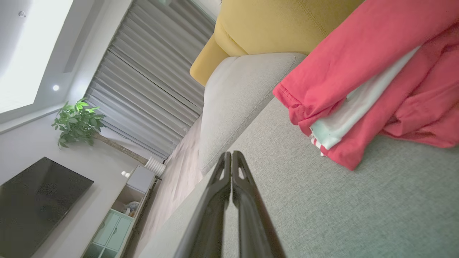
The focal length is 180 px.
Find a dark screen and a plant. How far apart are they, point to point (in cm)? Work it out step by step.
Dark screen: at (32, 200), depth ~ 183.4 cm
Plant: at (77, 121), depth ~ 282.7 cm
Gap in the image plane ~ 104.2 cm
Depth gap = 282.7 - 183.4 = 99.3 cm
Total distance = sqrt(gap in the image plane**2 + depth gap**2) = sqrt(104.2**2 + 99.3**2) = 143.9 cm
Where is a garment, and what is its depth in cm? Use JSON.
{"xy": [376, 65], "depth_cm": 13.9}
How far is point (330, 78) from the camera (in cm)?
18.5
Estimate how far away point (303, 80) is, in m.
0.22
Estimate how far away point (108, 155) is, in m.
3.12
